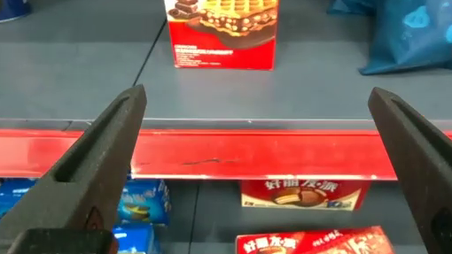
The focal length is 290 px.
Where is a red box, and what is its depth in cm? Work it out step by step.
Position in the image: (327, 194)
Opposite edges: (241, 192), (363, 195)
Span in the image = sqrt((363 - 241)^2 + (195 - 192)^2) = 122 px
True span: about 25.6 cm
Depth = focal length * true span / span in the image = 290 * 25.6 / 122 = 60.9 cm
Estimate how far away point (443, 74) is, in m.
0.287
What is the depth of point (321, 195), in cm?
60.8
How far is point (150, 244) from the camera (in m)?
0.462
